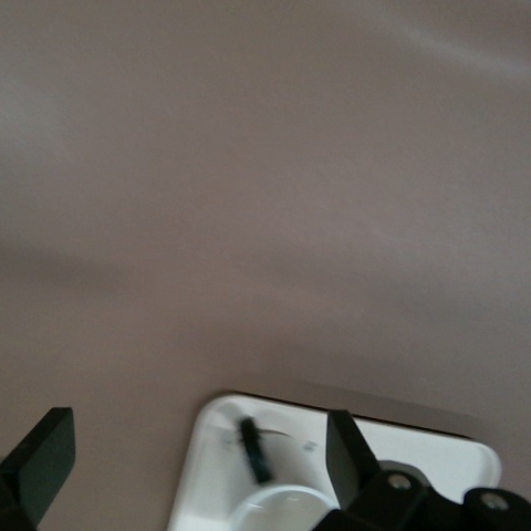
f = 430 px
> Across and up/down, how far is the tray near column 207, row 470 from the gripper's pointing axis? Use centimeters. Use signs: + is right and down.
(-0.8, 14.7)
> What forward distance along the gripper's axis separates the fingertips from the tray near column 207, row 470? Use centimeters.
22.6
